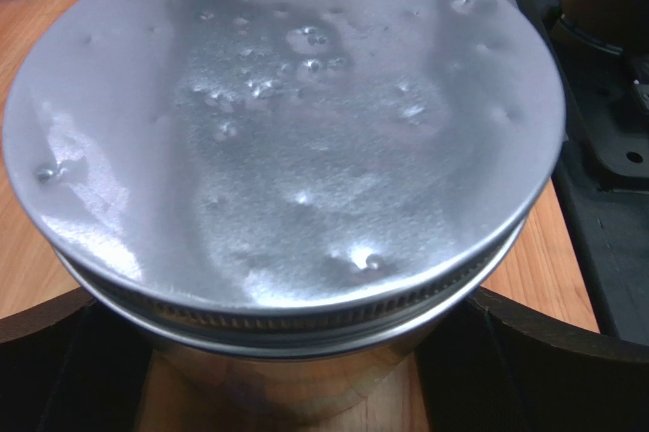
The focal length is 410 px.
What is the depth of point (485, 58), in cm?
7.0
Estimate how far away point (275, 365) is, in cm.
6.2
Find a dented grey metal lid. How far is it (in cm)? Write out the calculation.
Location: (282, 139)
Edge pixels: (2, 148), (559, 148)
Apparent size = 559 − 2 = 557 px
Physical size ≈ 8.7 cm
Distance from the camera = focal length × physical size ÷ apparent size = 410 × 8.7 ÷ 557 = 6.4 cm
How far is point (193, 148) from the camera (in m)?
0.06
